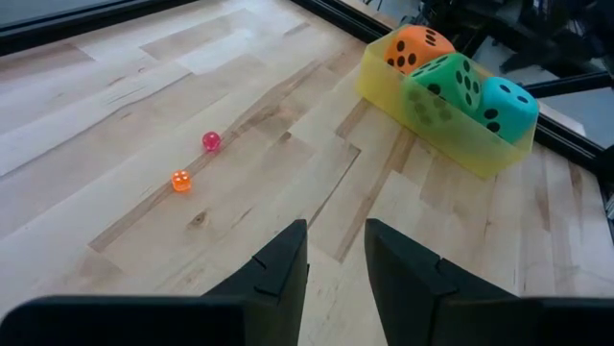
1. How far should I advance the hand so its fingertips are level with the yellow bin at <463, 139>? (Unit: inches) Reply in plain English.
Moving straight along its axis, the tool tip reaches the level of the yellow bin at <463, 139> after 11.9 in.
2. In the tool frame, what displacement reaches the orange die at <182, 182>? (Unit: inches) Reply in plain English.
In the end effector's own frame, reaching the orange die at <182, 182> takes a move of 4.9 in left, 1.8 in down and 6.5 in forward.
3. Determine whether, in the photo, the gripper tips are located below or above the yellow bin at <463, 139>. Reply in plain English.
The gripper tips appear below the yellow bin at <463, 139> in the photo.
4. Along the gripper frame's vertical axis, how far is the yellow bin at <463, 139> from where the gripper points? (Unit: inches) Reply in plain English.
For the arm to point straight at the yellow bin at <463, 139>, its up/down shift in the end effector's frame is 1.5 in down.
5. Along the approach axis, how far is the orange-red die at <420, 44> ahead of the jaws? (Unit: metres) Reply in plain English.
The orange-red die at <420, 44> lies ahead of the gripper tips, along the gripper axis, by 0.398 m.
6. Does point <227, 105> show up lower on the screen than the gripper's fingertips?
No.
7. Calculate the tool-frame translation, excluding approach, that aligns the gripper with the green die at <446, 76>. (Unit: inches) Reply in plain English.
To center the green die at <446, 76> on the tool axis, the gripper moves 6.4 in right and 1.6 in up.
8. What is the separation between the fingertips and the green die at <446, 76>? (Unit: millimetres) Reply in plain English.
Straight-line range from the fingertips to the green die at <446, 76>: 360 mm.
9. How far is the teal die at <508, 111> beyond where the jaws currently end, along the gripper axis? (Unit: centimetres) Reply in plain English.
Depth-wise, along the approach, the teal die at <508, 111> lies in front of the fingers by 32.0 cm.
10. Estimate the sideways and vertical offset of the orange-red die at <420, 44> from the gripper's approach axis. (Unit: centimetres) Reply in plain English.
Aligning the claw with the orange-red die at <420, 44> in gripper coordinates takes 15.2 cm right and 8.2 cm up.
